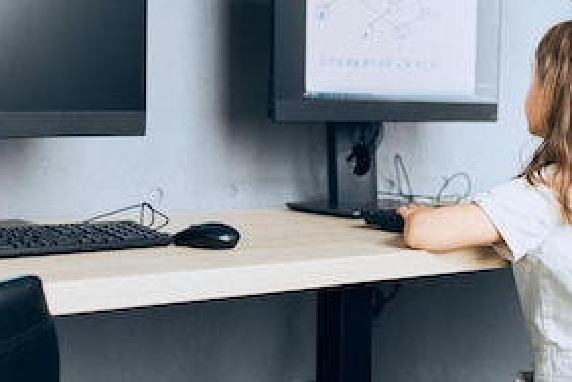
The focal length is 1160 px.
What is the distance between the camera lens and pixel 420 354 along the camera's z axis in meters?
2.69

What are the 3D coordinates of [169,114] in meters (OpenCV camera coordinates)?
(-0.22, -0.15, 2.25)

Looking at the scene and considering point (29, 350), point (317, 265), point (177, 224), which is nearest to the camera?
point (29, 350)

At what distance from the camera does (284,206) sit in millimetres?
2391

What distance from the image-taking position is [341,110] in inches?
88.2

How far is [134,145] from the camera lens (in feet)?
7.25

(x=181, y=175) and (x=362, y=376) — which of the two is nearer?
(x=362, y=376)

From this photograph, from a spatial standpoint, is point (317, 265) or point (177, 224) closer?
point (317, 265)

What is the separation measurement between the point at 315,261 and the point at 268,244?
0.16 meters

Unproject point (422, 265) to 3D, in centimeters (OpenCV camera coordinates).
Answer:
(21, 11, 179)

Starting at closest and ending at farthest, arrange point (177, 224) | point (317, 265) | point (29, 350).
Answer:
point (29, 350), point (317, 265), point (177, 224)

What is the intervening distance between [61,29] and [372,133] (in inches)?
28.2

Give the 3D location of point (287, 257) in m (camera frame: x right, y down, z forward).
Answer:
(0.00, 0.10, 1.71)

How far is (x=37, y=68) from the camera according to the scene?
6.12ft

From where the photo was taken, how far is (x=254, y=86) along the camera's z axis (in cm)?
236

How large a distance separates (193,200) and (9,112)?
1.76 feet

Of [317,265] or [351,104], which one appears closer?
[317,265]

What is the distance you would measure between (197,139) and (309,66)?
0.89 ft

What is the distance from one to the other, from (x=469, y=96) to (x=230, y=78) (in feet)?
1.68

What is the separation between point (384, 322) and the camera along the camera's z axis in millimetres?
2614

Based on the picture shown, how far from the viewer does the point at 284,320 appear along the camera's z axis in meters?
2.46

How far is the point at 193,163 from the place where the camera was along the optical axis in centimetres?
229

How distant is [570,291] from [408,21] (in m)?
0.76
